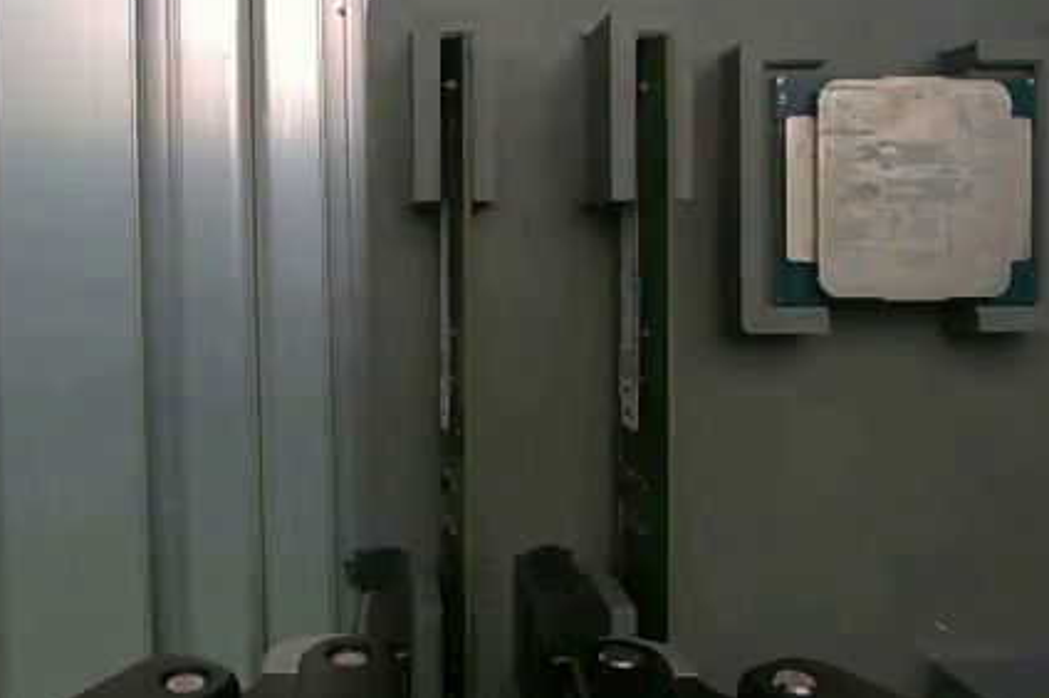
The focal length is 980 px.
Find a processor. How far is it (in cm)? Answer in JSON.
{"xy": [906, 186], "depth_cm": 18.7}
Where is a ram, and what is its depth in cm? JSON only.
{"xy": [451, 362], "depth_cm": 18.8}
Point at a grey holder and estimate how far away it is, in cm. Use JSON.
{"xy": [847, 486], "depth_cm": 20.1}
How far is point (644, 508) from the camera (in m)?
0.185
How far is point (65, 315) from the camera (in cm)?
20.7
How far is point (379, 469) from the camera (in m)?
0.202
